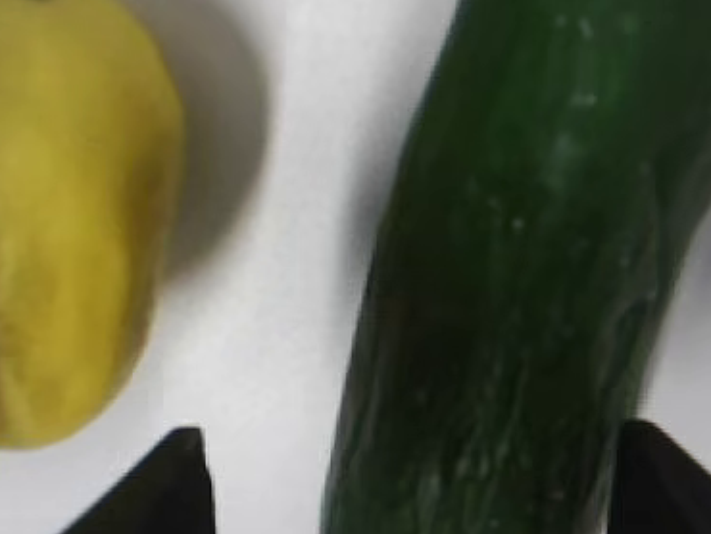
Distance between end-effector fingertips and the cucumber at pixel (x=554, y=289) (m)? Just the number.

0.035

